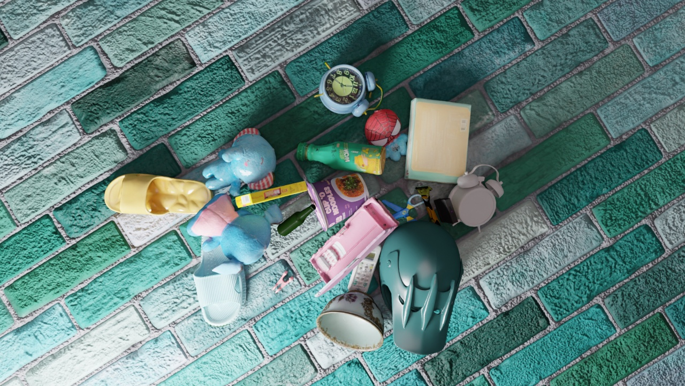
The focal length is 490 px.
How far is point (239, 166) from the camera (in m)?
1.10
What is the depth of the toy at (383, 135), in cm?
118.3
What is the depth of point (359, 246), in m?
1.05
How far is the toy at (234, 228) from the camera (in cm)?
113.7
